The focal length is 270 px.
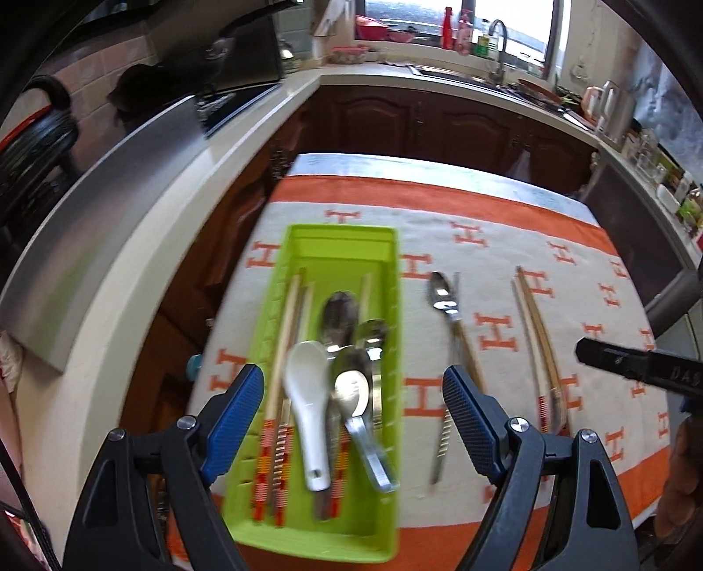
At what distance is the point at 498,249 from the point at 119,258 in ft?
1.475

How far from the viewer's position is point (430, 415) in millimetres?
214

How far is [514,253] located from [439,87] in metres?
0.668

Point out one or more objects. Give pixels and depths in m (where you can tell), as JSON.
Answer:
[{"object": "metal spoons", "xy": [352, 352], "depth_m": 0.219}, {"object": "green tray", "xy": [387, 281]}]

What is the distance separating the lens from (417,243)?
32.7 centimetres

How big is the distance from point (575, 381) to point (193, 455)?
0.348 meters

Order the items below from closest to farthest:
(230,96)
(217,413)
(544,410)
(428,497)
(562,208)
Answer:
(217,413) < (428,497) < (544,410) < (562,208) < (230,96)

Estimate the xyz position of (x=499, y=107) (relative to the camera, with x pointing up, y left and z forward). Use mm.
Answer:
(631, -498, 629)

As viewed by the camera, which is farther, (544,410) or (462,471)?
(544,410)

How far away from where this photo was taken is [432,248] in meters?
0.323

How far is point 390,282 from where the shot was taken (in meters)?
0.267

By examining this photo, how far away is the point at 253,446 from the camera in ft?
0.593

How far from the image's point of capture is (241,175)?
1.191ft

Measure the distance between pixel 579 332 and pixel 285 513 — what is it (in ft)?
1.253

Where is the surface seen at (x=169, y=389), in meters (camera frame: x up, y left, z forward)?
(-0.107, 0.209, 0.249)

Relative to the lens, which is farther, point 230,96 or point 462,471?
point 230,96

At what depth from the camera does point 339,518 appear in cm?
16.2

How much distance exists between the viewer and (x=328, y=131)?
31.81 inches
